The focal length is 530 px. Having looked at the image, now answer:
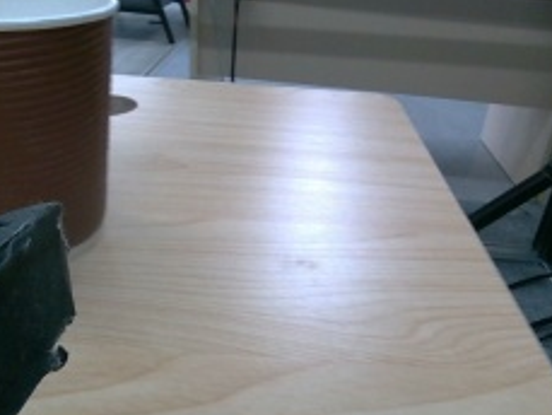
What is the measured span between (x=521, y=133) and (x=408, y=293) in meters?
1.846

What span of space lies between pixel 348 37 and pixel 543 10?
0.571 metres

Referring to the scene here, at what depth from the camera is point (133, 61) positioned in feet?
9.794

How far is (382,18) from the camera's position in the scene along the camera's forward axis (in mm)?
1538

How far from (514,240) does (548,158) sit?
13.73 inches

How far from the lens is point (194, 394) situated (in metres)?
0.181

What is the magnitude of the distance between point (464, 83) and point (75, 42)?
1.608m

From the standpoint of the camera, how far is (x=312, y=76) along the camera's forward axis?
5.379ft

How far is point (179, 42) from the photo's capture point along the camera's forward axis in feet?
11.384

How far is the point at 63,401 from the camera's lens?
0.571 feet

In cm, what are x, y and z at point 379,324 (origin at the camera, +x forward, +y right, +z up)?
(21.7, 4.3, -4.8)

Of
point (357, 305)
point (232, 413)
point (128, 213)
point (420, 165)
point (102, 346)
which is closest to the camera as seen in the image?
point (232, 413)

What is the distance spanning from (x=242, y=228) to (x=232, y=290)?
0.052 metres

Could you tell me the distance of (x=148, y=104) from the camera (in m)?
0.429

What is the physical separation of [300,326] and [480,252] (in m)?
0.115

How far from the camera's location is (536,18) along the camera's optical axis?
59.26 inches

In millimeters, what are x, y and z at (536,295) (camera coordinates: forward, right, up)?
(1333, 666, -224)

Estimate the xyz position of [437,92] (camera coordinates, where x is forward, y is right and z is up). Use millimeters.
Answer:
(1642, 513, 364)

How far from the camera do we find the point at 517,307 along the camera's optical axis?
0.762ft

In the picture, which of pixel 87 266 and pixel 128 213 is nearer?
pixel 87 266

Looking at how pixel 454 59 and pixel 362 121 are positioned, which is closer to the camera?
pixel 362 121

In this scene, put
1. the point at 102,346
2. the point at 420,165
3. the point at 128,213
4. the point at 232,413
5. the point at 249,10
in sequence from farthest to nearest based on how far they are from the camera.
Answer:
1. the point at 249,10
2. the point at 420,165
3. the point at 128,213
4. the point at 102,346
5. the point at 232,413

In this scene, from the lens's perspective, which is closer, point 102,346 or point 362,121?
point 102,346
